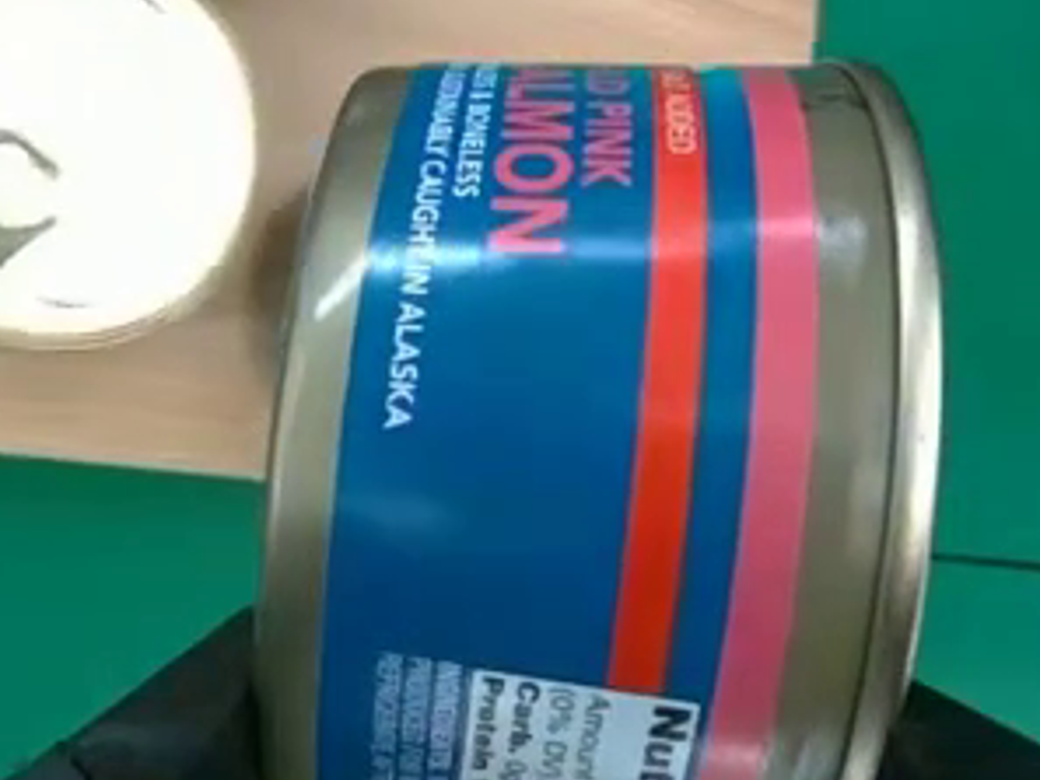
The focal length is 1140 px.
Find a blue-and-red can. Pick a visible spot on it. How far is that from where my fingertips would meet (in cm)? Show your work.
Where the fingertips would meet: pixel (480, 657), depth: about 11.0 cm
Blue-and-red can: pixel (611, 445), depth: about 7.7 cm
Ahead = object depth - fingertip depth = 7.7 - 11.0 = -3.3 cm
Right of the fingertips: about 0.6 cm
Down from the fingertips: about -2.0 cm
Total distance = sqrt(ahead^2 + right^2 + down^2) = sqrt((-3.3)^2 + 0.6^2 + (-2.0)^2) = 3.9 cm
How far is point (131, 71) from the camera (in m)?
0.220
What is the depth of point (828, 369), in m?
0.076
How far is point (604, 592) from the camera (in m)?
0.077
